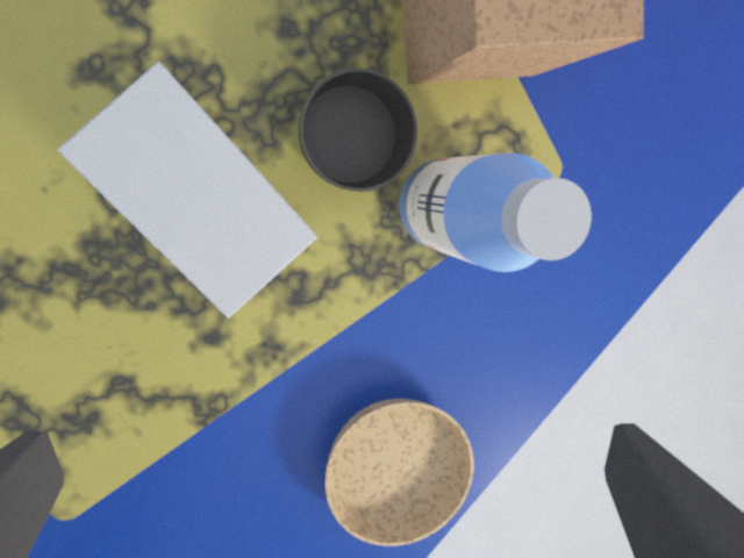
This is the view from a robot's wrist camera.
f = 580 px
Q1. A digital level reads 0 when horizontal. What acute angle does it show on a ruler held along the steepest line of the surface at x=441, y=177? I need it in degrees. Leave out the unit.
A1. 90

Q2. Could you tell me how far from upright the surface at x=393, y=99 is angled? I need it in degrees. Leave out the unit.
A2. 5

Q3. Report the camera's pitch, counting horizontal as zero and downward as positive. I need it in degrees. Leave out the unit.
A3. 74

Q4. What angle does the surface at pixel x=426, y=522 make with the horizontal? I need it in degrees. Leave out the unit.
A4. 76

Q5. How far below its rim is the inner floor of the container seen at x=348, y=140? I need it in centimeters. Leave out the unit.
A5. 2.8

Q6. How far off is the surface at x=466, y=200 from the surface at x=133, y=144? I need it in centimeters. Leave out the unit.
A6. 14.1

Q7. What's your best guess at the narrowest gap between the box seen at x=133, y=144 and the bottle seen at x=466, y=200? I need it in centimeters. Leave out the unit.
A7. 5.3

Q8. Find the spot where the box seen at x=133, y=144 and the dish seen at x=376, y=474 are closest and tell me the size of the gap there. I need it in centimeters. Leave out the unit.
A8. 9.5

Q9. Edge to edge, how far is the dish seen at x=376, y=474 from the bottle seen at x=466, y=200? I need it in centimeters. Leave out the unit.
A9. 8.6

